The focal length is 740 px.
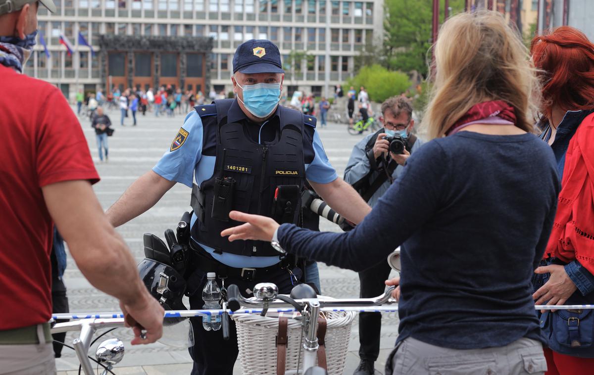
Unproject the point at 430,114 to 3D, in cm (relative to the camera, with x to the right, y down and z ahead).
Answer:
(40, -22, 218)

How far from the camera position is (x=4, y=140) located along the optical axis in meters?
1.85

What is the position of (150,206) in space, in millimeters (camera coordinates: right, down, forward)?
(-687, 87, 3449)

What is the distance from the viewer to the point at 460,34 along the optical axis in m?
2.13

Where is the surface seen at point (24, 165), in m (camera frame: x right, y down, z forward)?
(-0.69, -0.05, 1.87)

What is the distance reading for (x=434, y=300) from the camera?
2.07m

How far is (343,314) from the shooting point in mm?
2799

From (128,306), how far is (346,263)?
0.64 m

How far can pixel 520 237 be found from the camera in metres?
2.10

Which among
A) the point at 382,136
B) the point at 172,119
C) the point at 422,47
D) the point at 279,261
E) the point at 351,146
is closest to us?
the point at 279,261

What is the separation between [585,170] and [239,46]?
1.84m

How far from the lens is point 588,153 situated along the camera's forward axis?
2.88 m

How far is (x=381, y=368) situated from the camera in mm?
5344

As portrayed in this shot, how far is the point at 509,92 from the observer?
2.15 meters

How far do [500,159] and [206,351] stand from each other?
1.92 m

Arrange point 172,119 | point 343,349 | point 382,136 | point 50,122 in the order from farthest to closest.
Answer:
point 172,119, point 382,136, point 343,349, point 50,122

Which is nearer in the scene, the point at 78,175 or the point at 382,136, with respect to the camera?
the point at 78,175

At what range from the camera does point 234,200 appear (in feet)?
11.4

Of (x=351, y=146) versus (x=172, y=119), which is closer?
(x=351, y=146)

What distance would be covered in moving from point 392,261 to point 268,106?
121cm

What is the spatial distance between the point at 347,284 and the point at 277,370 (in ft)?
16.7

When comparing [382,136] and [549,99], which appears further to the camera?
[382,136]

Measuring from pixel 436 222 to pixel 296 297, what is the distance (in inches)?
26.6
